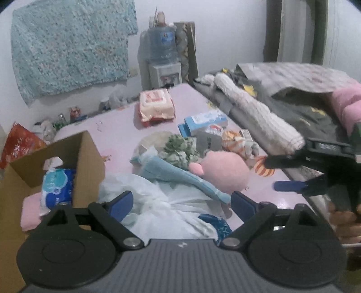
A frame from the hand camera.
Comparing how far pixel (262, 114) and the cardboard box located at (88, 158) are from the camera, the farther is pixel (262, 114).
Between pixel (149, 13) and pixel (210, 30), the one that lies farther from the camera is pixel (210, 30).
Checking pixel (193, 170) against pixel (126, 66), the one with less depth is pixel (193, 170).
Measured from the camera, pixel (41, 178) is 34.0 centimeters away.
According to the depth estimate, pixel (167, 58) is 137.8 centimeters from the camera.
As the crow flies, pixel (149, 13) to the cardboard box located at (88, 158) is 160.4 centimeters.
